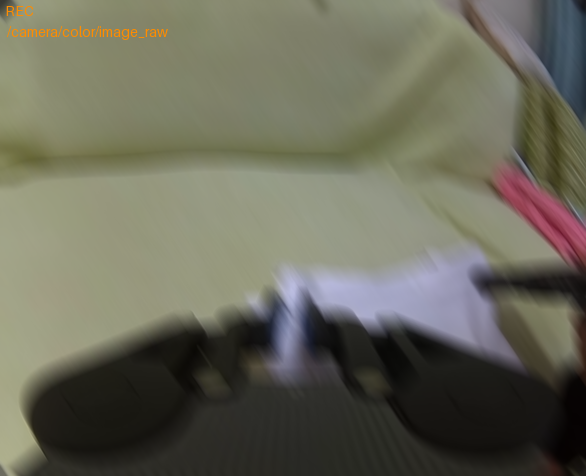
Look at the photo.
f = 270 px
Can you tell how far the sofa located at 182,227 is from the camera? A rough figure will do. 0.32 metres
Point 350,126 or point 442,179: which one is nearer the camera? Point 350,126
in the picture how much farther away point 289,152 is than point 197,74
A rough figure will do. 0.13 metres
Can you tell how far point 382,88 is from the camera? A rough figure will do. 0.48 metres
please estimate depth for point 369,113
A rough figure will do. 0.51 metres
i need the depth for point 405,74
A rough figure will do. 0.47 metres
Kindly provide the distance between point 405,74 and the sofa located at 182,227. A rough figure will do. 0.53 metres
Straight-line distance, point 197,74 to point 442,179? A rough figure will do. 0.64 metres
